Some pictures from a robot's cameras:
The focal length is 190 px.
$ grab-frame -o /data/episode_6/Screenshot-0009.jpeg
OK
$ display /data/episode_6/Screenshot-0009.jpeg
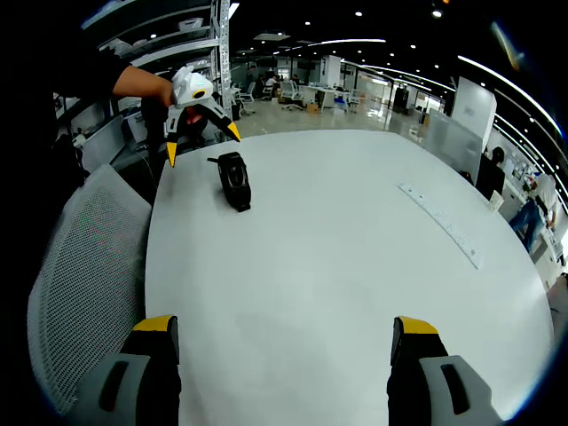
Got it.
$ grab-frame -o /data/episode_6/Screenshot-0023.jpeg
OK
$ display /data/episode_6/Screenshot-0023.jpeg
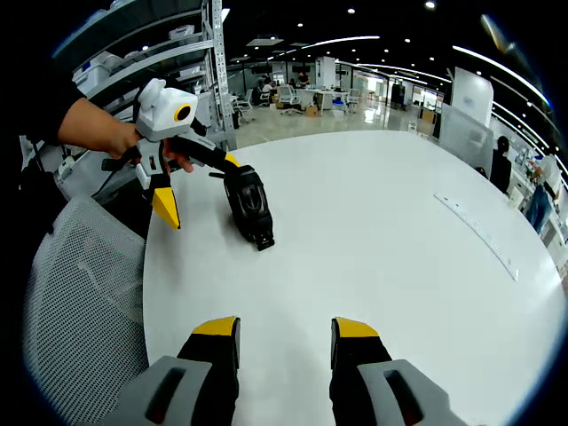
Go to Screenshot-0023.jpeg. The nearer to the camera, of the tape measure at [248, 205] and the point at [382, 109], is the tape measure at [248, 205].
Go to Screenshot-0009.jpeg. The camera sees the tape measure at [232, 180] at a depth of 315 mm.
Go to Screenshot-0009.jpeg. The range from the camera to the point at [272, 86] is 4241 mm.
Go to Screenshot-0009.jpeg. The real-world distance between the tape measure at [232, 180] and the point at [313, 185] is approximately 164 mm.
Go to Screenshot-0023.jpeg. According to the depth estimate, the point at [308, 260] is 224 mm from the camera.
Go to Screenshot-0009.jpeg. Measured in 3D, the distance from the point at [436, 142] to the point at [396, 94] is 5346 mm.
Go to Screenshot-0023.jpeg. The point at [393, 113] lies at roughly 3576 mm from the camera.
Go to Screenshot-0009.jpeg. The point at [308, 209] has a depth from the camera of 327 mm.
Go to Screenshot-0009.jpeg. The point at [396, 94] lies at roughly 3888 mm from the camera.
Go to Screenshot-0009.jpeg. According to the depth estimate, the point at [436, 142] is 704 mm from the camera.
